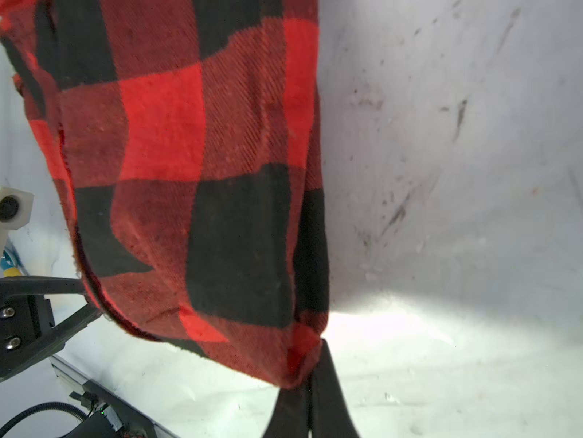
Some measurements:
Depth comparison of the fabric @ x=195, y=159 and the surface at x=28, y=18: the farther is the surface at x=28, y=18.
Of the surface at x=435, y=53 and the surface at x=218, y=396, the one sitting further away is the surface at x=218, y=396.
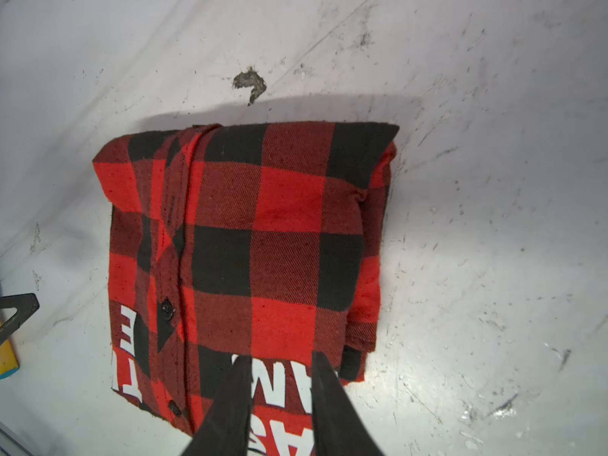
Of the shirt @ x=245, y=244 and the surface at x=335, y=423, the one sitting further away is the shirt @ x=245, y=244.
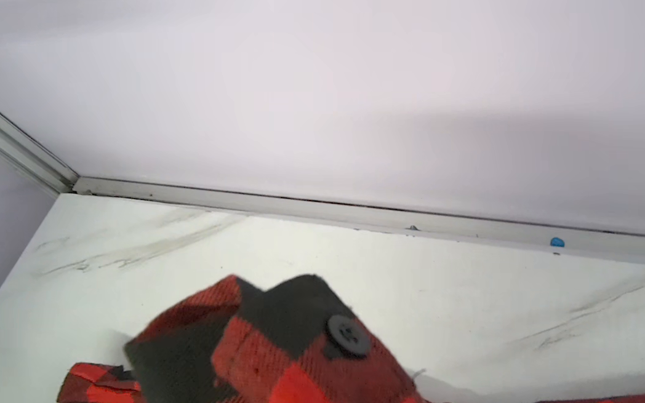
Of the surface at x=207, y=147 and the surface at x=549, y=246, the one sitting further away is the surface at x=207, y=147.
